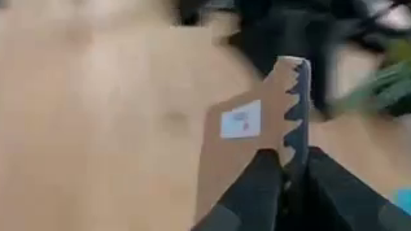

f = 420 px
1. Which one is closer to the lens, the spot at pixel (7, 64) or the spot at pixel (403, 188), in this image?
The spot at pixel (7, 64) is in front.
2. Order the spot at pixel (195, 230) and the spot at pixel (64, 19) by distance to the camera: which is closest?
The nearer one is the spot at pixel (195, 230).
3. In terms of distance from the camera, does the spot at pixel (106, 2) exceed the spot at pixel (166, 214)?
yep
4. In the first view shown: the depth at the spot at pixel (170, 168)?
Roughly 37.0 centimetres.
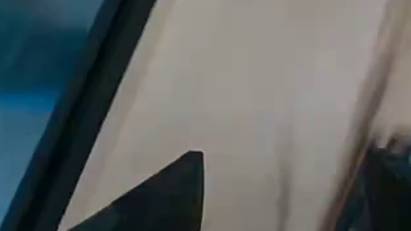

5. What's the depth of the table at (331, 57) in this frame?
Roughly 17.7 centimetres.
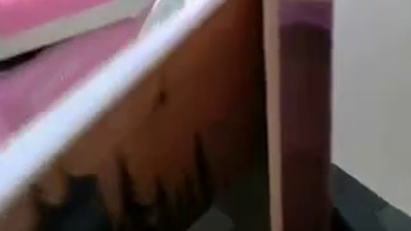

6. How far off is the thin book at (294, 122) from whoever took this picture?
Maybe 5.9 centimetres.
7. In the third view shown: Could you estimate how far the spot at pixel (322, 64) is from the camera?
Close to 5.6 centimetres.
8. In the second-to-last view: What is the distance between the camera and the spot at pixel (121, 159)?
Looks like 17.1 centimetres.
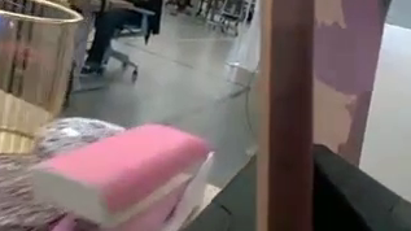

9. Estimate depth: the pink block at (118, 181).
Estimated at 15.3 centimetres.
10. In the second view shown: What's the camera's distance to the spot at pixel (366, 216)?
About 17.1 centimetres from the camera.
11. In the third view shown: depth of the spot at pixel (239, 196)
Roughly 7.6 centimetres.
